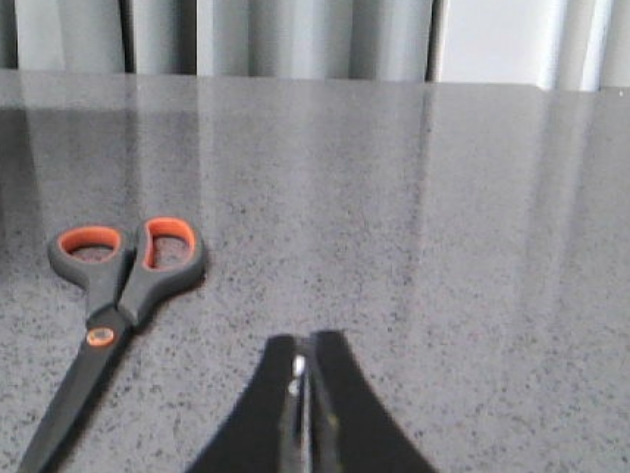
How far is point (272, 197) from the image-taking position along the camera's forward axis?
462 mm

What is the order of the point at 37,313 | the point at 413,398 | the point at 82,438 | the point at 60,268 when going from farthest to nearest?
the point at 60,268, the point at 37,313, the point at 413,398, the point at 82,438

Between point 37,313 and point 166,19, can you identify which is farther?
point 166,19

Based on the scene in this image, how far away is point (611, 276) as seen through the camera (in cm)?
38.5

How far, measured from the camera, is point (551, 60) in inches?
30.34

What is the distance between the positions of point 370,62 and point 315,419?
0.736 meters

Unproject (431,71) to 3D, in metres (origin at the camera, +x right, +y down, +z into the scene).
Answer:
(0.130, -0.185, 0.798)

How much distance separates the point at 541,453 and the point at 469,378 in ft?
0.144

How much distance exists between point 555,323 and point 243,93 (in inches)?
17.59

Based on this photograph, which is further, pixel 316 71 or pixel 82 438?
pixel 316 71

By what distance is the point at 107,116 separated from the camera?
0.608m

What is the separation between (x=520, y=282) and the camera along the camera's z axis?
37.3 cm

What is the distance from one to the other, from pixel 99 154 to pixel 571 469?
0.390m

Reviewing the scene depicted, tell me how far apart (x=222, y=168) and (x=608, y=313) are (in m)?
0.275

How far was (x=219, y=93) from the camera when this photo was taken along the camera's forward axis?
698 millimetres

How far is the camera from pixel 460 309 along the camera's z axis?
0.345m

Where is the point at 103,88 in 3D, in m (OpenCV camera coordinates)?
(-0.206, -0.144, 0.693)

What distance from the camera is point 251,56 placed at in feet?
2.599

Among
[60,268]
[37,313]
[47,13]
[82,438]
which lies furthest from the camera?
[47,13]

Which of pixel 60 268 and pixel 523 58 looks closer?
pixel 60 268

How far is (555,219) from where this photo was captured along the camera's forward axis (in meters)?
0.452

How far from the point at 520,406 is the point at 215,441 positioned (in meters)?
0.221

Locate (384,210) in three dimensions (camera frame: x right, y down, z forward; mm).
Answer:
(43, -16, 451)
